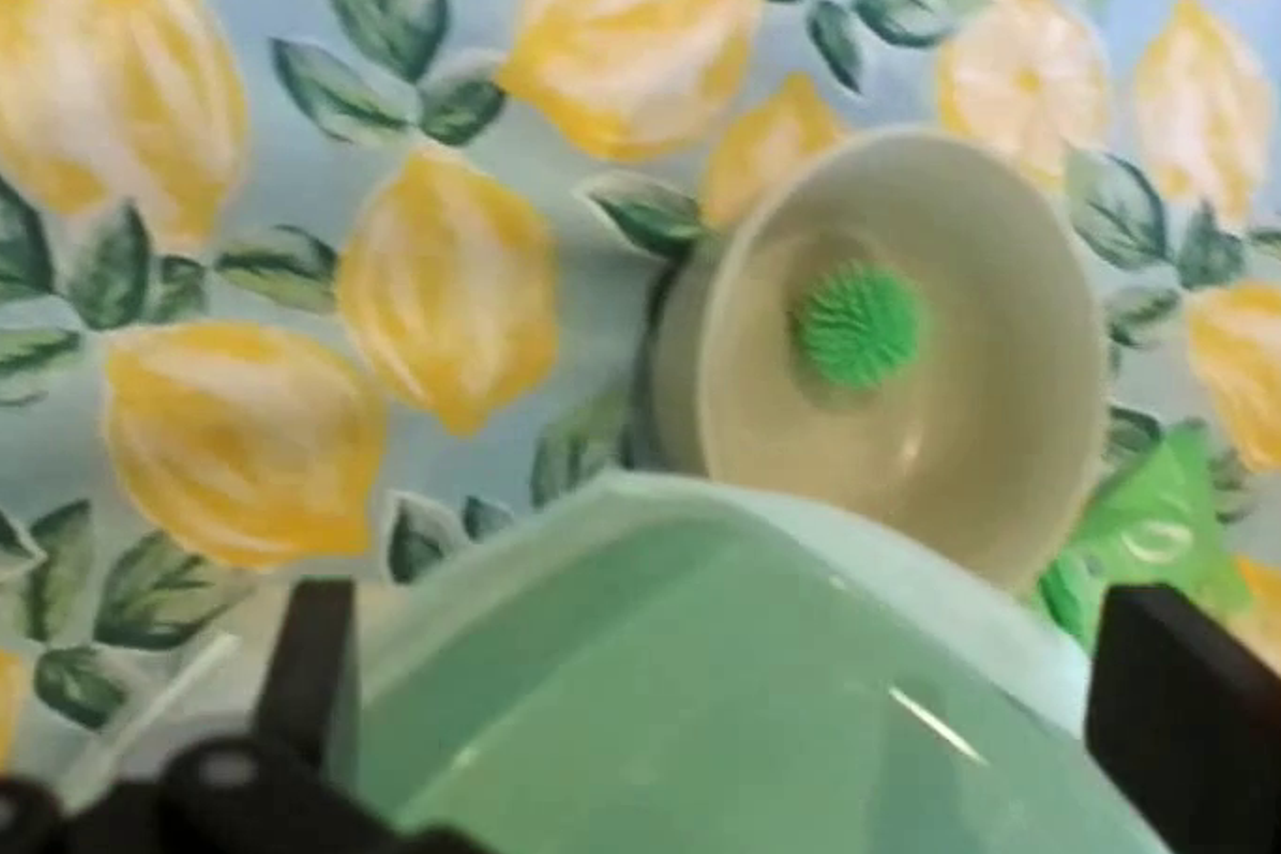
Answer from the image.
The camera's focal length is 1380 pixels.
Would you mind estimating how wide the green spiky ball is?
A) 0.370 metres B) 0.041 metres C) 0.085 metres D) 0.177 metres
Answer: B) 0.041 metres
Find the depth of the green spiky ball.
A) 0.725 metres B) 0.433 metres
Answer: B) 0.433 metres
